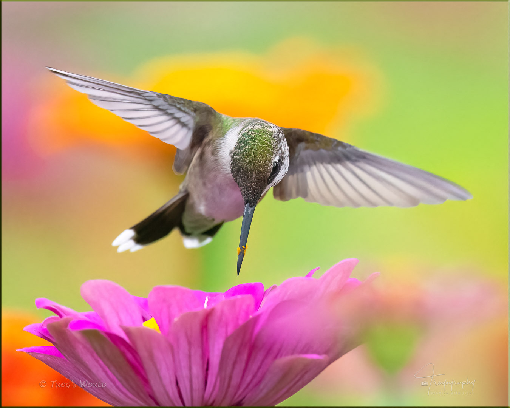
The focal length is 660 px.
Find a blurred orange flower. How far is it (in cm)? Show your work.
Pixel: (226, 90)
Edge pixels: (33, 115), (374, 77)
Apparent span = √((374 − 33)² + (115 − 77)²) = 343 px
Real span ≈ 7.8 cm
Depth = focal length × real span ÷ apparent span = 660 × 7.8 ÷ 343 = 15.0 cm
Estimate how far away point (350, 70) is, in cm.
14.9
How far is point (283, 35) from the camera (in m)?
0.150
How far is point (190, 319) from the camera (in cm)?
8.9
